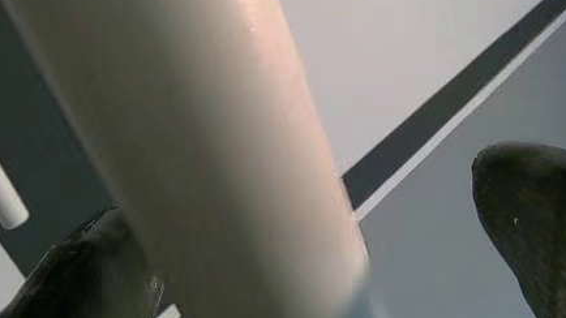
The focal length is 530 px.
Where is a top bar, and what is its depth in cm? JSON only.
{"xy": [178, 85], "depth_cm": 6.2}
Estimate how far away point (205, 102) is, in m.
0.064
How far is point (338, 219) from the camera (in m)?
0.079
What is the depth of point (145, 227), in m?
0.074
